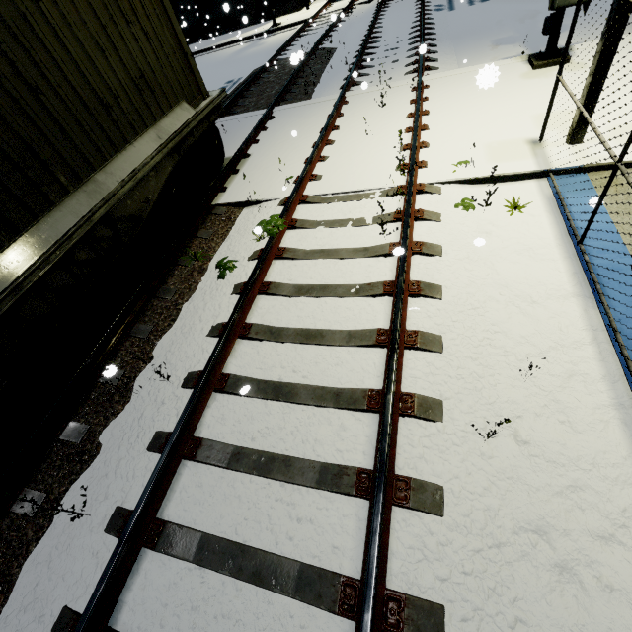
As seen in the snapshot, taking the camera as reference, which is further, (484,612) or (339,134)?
(339,134)

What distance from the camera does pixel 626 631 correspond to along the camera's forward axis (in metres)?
1.99

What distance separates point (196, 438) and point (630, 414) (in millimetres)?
4007

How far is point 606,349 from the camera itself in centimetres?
308

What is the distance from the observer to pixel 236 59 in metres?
18.2

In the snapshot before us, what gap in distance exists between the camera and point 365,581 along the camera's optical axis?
2.15m

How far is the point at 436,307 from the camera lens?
12.3 feet

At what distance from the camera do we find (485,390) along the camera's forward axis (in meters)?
3.10

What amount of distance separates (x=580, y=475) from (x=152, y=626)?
359cm

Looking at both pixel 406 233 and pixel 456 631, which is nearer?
pixel 456 631

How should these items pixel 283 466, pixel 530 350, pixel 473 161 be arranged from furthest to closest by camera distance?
pixel 473 161
pixel 530 350
pixel 283 466

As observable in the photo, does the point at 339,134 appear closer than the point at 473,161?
No

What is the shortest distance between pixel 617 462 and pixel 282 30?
26.9 meters

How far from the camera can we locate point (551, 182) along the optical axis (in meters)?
4.80

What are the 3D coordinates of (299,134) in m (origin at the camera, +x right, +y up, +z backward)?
(-0.42, 4.63, -8.07)

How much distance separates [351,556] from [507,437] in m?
1.67

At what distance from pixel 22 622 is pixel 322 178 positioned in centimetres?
706

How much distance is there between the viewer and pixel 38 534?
3273 millimetres

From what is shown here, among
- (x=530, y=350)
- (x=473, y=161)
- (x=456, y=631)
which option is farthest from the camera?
(x=473, y=161)

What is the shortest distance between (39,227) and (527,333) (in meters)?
5.74

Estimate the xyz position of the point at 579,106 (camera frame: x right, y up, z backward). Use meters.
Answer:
(3.31, 2.64, -3.97)

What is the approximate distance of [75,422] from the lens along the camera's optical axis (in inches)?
156

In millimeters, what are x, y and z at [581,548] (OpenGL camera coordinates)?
(1906, -1672, -2271)
